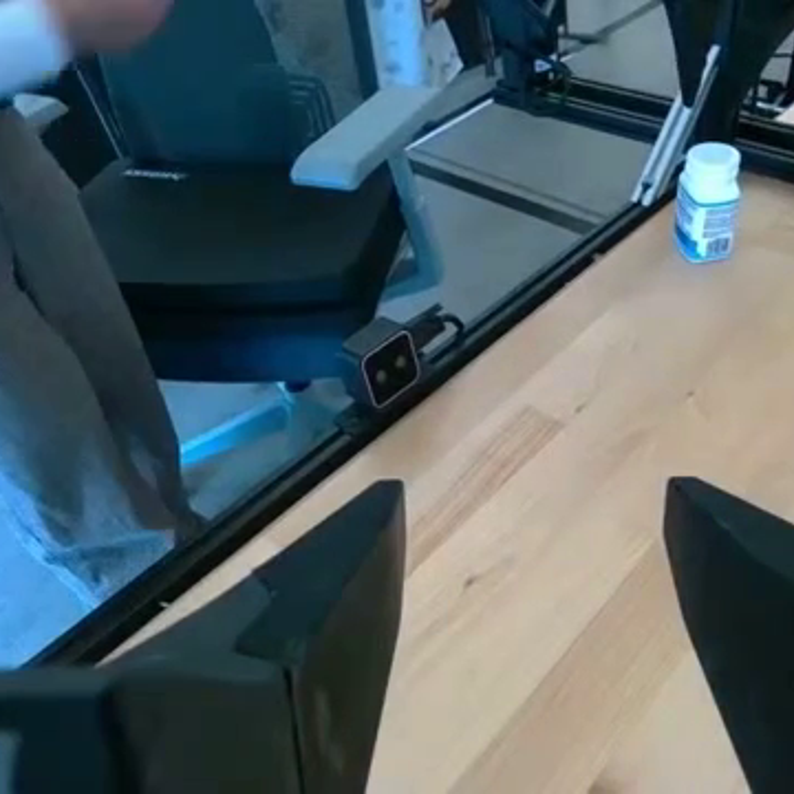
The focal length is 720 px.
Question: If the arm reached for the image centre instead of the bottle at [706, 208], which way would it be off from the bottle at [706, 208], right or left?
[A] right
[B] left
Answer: [B]

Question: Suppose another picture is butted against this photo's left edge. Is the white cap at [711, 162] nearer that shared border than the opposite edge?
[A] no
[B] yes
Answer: [A]

